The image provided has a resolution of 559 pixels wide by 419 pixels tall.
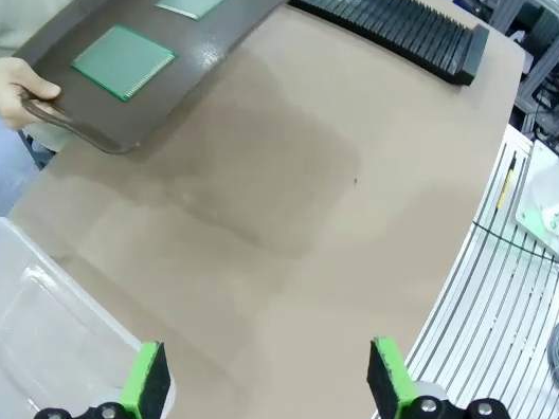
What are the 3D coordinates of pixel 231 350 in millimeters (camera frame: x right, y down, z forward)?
(-59, 173, 445)

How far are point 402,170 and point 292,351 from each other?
12.18 inches

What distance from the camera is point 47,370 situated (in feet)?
1.35

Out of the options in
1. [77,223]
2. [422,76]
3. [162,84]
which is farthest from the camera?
[422,76]

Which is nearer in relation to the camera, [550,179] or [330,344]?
[330,344]

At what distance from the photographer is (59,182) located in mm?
514

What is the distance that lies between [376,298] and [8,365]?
52.1 centimetres

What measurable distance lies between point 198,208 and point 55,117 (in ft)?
0.75

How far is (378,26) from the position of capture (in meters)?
0.65

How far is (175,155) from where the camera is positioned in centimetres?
54.1

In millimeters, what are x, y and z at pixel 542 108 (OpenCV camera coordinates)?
(1347, -535, 1587)

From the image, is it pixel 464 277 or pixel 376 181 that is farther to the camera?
pixel 464 277

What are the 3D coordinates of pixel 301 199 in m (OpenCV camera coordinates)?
(0.030, -0.014, 0.528)

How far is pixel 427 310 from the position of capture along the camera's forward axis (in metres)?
0.48

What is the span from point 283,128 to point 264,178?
90mm

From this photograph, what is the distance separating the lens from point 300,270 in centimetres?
49.0

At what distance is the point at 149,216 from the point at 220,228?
100 millimetres

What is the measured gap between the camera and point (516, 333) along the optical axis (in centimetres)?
60.8

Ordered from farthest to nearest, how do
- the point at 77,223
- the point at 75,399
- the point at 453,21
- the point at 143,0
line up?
1. the point at 453,21
2. the point at 77,223
3. the point at 143,0
4. the point at 75,399

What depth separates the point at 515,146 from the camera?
0.77 metres

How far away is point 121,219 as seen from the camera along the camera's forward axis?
49.8 centimetres

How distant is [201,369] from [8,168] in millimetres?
1591

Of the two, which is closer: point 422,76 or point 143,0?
point 143,0
